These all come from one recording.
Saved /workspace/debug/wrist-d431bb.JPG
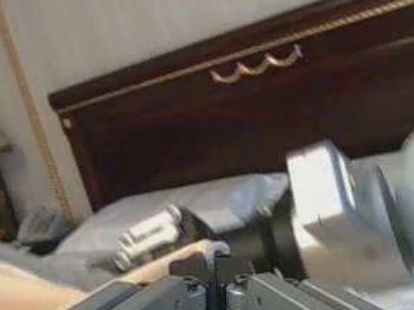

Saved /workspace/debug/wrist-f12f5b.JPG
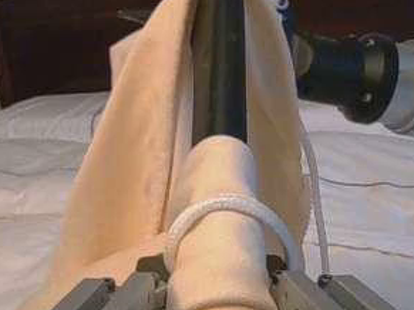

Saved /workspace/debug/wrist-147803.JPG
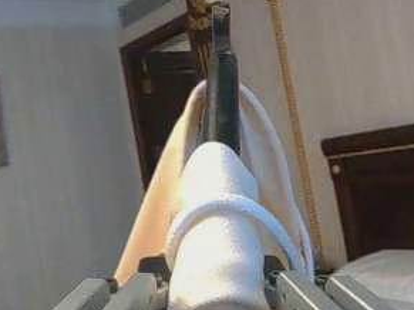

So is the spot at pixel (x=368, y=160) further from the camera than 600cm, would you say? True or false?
False.

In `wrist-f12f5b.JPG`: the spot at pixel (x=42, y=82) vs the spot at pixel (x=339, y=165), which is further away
The more distant is the spot at pixel (x=42, y=82).

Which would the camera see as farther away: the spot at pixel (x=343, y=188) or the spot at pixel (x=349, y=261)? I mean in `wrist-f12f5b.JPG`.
It's the spot at pixel (x=343, y=188).

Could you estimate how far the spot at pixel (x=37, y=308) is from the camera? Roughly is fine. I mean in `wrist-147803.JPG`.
Approximately 353cm.

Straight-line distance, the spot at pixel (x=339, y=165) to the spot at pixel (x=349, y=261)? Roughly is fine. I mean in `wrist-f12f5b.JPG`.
It's about 31cm.

